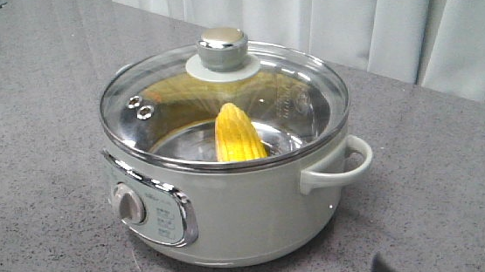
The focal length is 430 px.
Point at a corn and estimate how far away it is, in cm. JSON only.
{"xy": [238, 139], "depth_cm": 43.5}
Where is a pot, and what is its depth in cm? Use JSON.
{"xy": [204, 211], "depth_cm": 35.3}
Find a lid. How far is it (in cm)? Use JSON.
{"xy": [311, 93], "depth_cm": 45.4}
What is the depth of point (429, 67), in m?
0.680
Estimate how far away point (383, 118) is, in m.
0.633
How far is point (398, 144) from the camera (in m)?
0.583
